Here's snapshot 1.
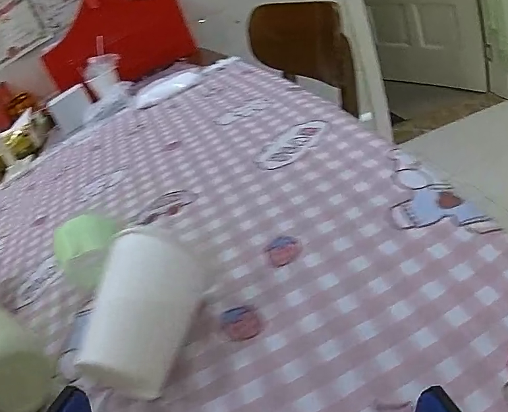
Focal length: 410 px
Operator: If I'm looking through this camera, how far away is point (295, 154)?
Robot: 0.407 m.
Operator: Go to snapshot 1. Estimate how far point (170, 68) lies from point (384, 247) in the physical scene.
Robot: 0.906 m.
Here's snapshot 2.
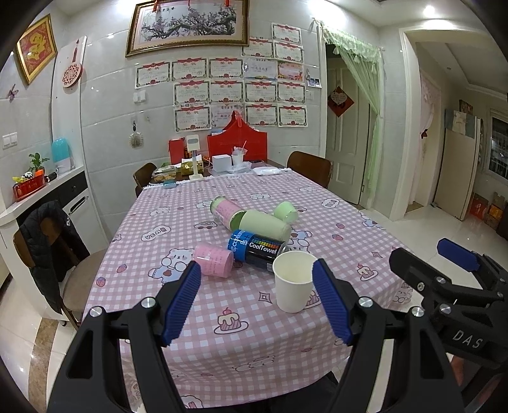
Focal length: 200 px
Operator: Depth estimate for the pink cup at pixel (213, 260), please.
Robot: 0.347 m.
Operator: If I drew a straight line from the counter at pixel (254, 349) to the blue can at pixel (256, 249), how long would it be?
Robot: 0.185 m.
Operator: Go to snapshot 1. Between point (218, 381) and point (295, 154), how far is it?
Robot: 0.249 m.
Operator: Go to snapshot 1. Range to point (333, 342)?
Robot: 0.217 m.
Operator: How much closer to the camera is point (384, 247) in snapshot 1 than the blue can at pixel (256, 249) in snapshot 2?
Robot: 0.104 m.
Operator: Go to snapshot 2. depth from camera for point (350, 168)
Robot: 2.327 m.
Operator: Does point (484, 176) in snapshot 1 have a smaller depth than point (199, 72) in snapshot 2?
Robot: No.
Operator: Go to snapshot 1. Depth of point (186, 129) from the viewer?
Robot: 0.576 m.
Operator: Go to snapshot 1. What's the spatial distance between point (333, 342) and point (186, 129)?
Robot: 0.430 m.
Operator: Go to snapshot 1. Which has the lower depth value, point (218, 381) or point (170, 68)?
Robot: Point (218, 381).
